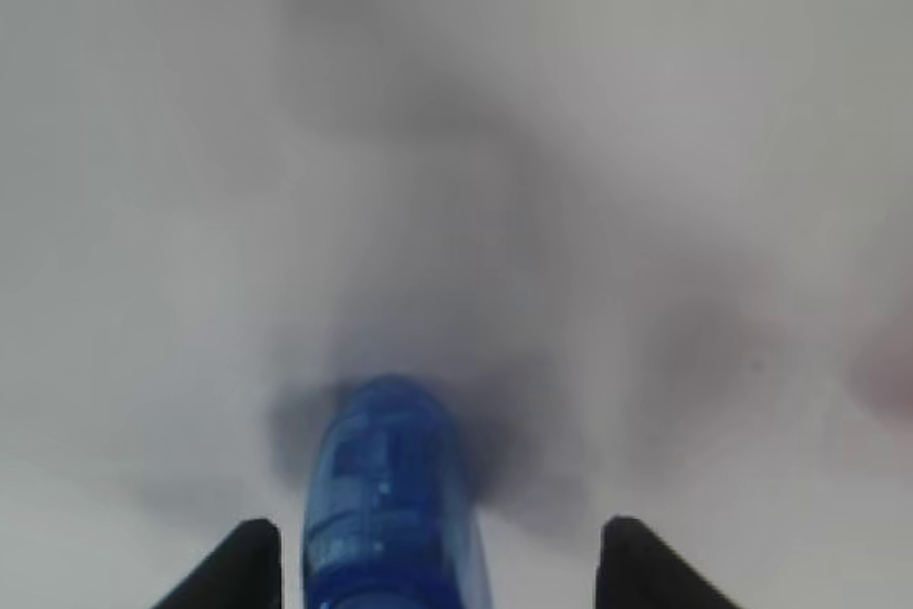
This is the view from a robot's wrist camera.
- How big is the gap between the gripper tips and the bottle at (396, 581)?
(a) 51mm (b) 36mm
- (b)
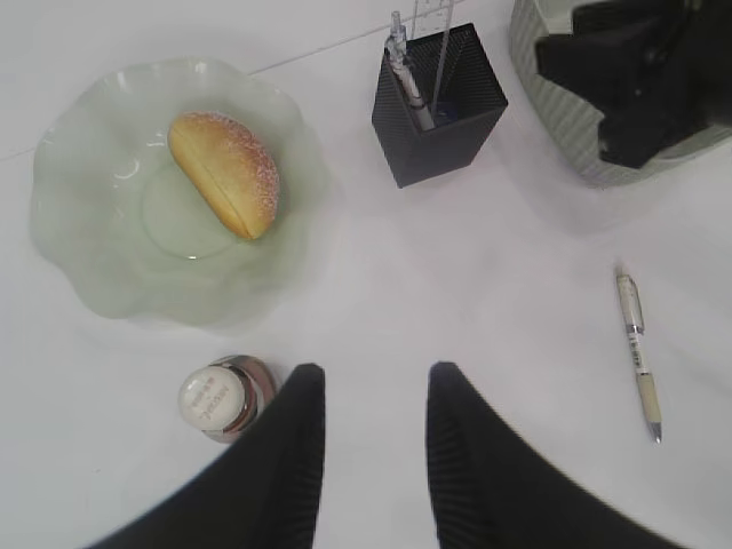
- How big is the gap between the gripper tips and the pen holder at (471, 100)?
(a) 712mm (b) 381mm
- (b)
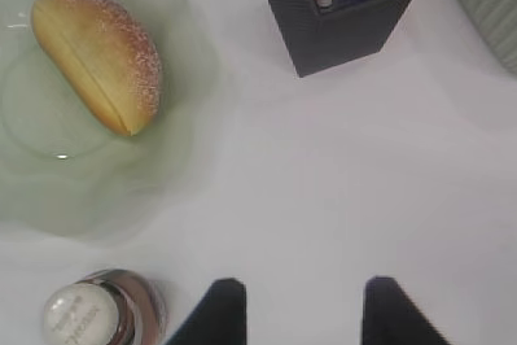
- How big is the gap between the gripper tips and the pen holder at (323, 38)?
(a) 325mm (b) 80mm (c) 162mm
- (a)
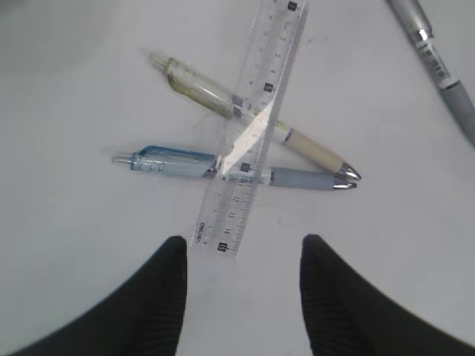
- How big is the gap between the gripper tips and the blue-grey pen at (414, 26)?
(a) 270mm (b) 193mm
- (b)
